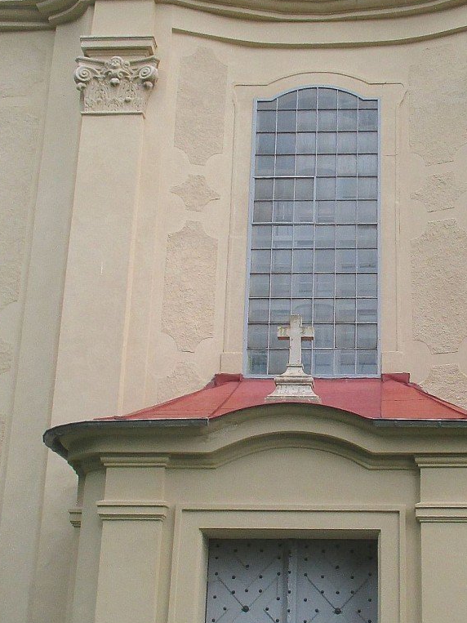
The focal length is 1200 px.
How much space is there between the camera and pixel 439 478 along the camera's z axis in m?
10.1

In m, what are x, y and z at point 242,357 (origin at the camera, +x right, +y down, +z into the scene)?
(0.10, 0.51, 13.37)

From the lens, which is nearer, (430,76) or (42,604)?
(42,604)

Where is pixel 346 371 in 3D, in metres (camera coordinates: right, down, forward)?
(1.26, 0.67, 13.27)

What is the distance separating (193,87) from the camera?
48.2ft

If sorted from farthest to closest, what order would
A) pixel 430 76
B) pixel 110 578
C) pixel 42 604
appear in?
pixel 430 76 → pixel 42 604 → pixel 110 578

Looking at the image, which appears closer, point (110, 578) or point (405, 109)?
point (110, 578)

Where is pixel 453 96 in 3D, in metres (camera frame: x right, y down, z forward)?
(2.63, -2.57, 14.18)

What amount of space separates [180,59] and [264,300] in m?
3.30

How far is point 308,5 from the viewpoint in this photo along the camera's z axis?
48.9ft

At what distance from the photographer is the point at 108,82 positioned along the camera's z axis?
14368 millimetres

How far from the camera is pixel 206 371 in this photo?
13369mm

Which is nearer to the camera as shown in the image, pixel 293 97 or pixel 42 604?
pixel 42 604

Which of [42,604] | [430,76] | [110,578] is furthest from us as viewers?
[430,76]

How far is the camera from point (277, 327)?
1355 cm

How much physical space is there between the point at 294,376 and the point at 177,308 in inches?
113

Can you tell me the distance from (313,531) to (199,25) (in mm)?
7281

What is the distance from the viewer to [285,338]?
12402 mm

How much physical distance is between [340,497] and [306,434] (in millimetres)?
614

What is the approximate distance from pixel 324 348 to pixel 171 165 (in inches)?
113

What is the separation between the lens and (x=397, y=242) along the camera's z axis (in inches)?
540

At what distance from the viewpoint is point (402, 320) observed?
43.6 ft

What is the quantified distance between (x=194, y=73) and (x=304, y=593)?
6.94 m
